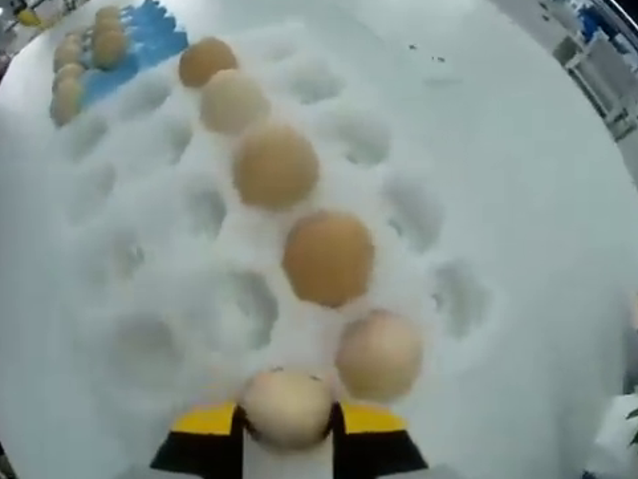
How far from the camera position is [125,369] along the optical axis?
107mm

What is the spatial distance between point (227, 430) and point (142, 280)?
0.272 ft

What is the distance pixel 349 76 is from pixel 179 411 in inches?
9.21

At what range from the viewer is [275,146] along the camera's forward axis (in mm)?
118

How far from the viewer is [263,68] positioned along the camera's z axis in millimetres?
164

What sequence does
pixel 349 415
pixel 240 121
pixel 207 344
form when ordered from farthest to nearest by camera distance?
pixel 240 121 → pixel 207 344 → pixel 349 415

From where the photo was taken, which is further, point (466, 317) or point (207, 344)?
point (466, 317)

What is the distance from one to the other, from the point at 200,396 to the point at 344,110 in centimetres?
17.9

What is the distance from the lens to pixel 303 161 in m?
0.120

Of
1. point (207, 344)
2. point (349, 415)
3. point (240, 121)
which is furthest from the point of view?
point (240, 121)

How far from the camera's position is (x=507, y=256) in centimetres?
17.6

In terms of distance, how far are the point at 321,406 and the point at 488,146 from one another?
0.241 metres

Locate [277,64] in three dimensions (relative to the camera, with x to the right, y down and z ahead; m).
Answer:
(-0.025, -0.125, 0.168)

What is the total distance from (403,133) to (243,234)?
12.8cm

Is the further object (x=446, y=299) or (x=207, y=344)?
(x=446, y=299)

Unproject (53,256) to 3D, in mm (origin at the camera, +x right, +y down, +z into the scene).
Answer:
(-191, 5, 134)

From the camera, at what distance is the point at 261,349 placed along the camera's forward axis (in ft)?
0.368

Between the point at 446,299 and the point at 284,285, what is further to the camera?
the point at 446,299

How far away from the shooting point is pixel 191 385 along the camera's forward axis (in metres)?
0.107

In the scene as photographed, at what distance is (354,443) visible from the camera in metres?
0.069

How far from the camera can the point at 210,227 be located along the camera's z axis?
12.5 centimetres

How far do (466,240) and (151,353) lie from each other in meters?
0.200

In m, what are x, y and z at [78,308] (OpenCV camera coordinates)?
(-0.131, 0.034, 0.108)
